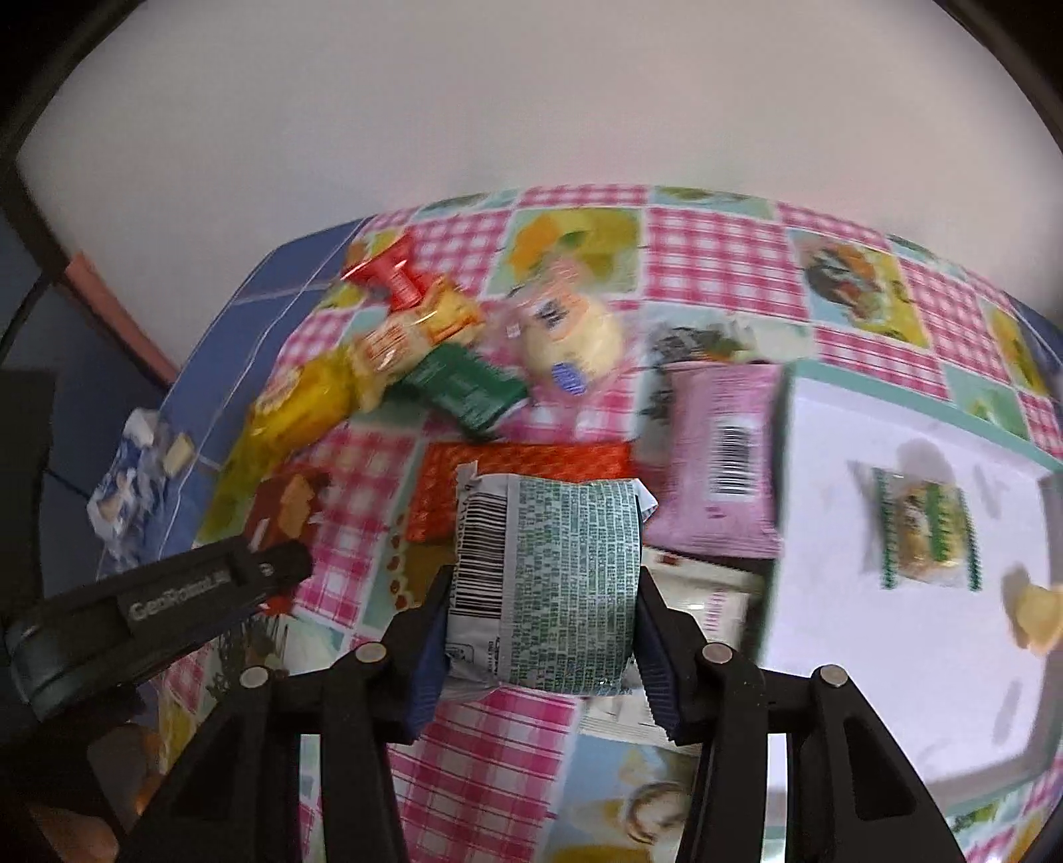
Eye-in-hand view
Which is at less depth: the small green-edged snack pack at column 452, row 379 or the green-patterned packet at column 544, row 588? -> Looks like the green-patterned packet.
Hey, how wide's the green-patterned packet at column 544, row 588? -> roughly 1.8 in
